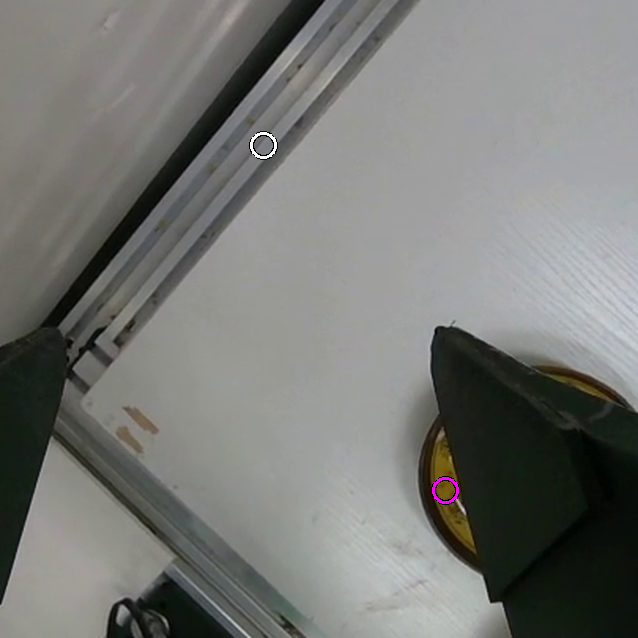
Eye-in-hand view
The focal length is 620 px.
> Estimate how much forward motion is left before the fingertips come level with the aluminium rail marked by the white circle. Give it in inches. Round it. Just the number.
11
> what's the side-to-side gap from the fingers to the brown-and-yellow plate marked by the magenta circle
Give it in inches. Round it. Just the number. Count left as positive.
-5
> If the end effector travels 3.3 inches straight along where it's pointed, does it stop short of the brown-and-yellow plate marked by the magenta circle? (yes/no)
no
